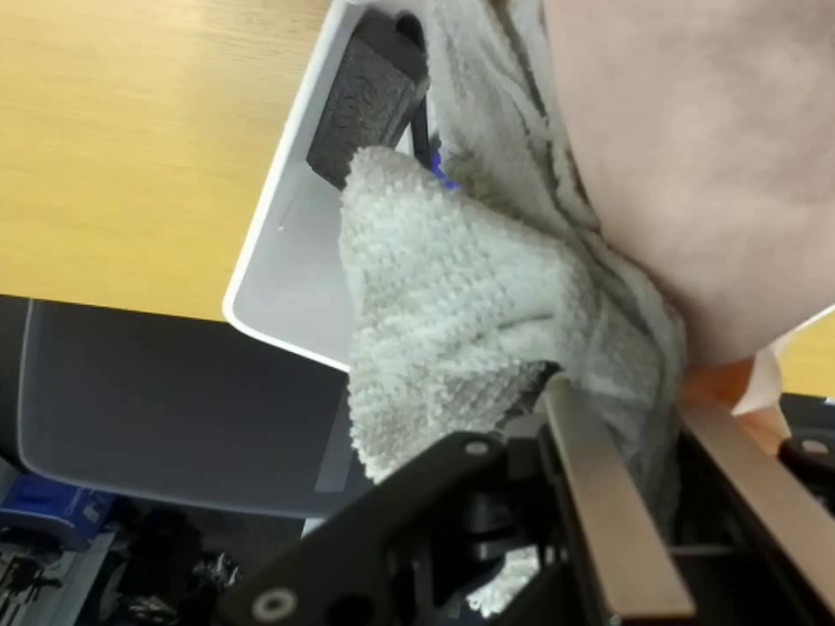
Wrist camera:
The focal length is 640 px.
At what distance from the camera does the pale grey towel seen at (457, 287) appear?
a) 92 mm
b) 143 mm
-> b)
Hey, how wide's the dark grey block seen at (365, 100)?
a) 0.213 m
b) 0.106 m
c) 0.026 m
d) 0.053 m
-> d)
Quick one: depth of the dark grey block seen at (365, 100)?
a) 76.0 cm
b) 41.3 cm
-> b)
